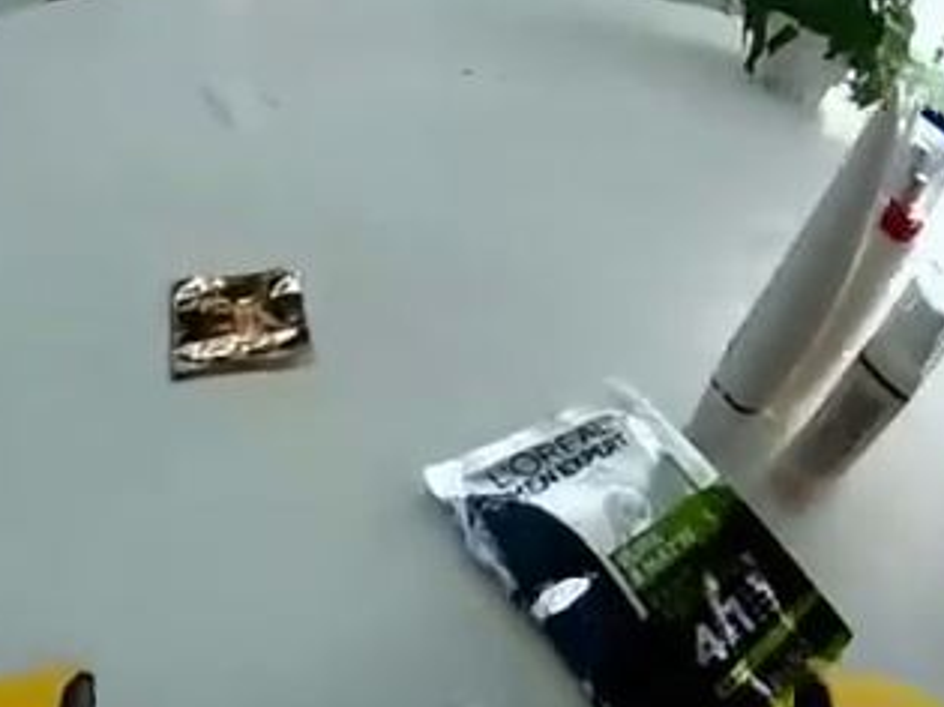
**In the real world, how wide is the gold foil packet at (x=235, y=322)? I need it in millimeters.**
62 mm

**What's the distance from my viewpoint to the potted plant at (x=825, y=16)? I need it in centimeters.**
64.9 cm

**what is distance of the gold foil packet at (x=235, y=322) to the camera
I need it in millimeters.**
283 mm

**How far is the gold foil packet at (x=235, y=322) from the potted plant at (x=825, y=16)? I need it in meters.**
0.918 m

